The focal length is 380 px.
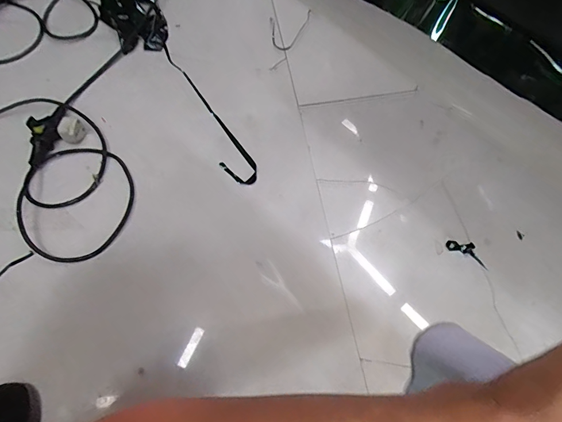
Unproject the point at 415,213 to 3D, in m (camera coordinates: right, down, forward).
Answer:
(0.215, 0.003, 0.605)

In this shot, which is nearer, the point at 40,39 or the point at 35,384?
the point at 35,384

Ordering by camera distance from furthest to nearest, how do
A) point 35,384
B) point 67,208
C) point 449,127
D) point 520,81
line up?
point 449,127 > point 67,208 > point 35,384 > point 520,81

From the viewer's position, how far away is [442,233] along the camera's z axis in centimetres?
59.6

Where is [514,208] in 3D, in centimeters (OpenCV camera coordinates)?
(37.7, -0.3, 61.5)

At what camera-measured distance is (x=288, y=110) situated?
716mm

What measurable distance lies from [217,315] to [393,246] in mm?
285

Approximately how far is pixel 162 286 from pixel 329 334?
0.258 meters

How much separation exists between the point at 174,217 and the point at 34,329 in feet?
0.837

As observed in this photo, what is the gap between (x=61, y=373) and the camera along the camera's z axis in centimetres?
51.7

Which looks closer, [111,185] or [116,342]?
[116,342]

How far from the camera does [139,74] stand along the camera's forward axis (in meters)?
0.778

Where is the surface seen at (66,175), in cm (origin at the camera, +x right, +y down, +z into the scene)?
(-35.8, -5.9, 63.6)

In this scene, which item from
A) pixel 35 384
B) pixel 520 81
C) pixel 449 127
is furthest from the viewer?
pixel 449 127

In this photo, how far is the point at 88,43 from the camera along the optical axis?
2.729 ft

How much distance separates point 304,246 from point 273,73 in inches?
14.79

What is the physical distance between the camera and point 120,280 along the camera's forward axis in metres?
0.574

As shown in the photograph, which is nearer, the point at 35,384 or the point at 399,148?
the point at 35,384

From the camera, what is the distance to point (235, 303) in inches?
22.02

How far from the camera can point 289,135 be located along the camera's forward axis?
2.271 feet

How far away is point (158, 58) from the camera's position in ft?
2.590

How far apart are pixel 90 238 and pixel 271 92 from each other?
415 millimetres

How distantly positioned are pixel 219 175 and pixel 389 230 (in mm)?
297
